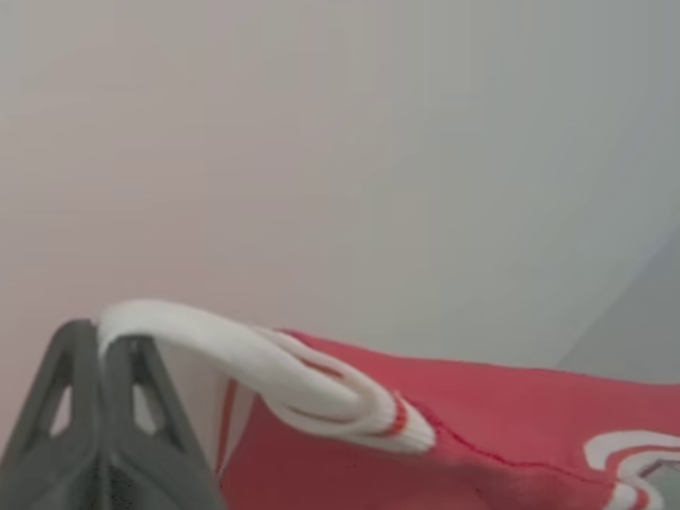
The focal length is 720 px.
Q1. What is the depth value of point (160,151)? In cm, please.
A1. 31.9 cm.

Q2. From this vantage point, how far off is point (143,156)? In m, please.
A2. 0.314 m.

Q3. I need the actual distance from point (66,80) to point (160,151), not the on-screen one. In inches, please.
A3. 2.3 in.

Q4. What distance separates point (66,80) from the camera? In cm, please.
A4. 27.5 cm.

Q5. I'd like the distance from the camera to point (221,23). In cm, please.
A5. 30.6 cm.

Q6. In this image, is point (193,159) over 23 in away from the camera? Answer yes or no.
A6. No.

